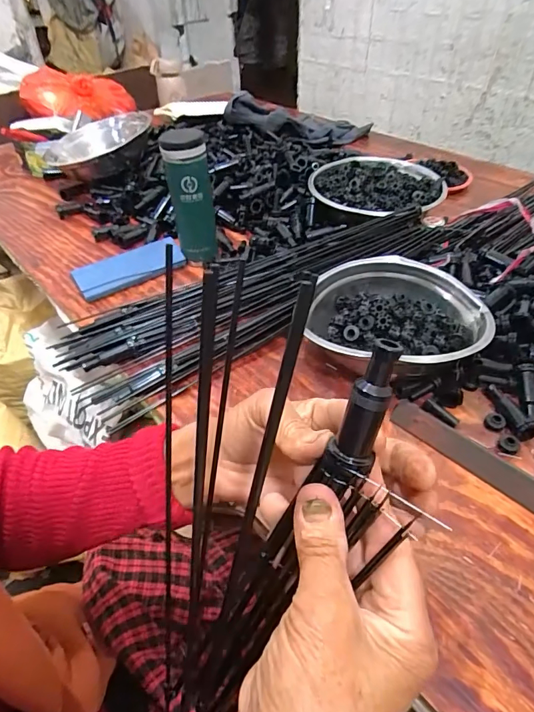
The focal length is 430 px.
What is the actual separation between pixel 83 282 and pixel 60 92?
875 mm

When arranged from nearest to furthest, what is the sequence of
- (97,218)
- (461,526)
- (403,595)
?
(403,595) < (461,526) < (97,218)

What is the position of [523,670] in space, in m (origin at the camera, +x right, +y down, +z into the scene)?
(0.177, 0.218, 0.299)

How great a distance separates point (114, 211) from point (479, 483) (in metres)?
0.761

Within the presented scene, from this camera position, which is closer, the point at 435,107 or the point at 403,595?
the point at 403,595

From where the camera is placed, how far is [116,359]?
20.98 inches

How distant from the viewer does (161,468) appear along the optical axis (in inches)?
11.79

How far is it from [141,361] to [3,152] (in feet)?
3.232

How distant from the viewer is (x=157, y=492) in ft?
0.976

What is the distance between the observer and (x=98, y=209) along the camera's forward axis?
849mm

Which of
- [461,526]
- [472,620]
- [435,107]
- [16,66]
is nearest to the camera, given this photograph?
[472,620]

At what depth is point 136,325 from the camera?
0.547 meters

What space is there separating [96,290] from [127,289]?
43mm

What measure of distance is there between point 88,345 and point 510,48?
166.2cm

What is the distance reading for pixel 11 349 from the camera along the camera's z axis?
118.6cm

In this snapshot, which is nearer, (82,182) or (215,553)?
(215,553)

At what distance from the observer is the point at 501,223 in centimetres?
68.9

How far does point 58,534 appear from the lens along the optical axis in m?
0.313

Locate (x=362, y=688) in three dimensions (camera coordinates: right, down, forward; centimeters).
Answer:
(3.7, 12.8, 16.6)

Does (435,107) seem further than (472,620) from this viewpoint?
Yes

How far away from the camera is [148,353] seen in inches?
21.07

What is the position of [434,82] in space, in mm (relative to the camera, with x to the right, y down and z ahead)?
(643, -1052, 1657)

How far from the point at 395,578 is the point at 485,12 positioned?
1.894 metres
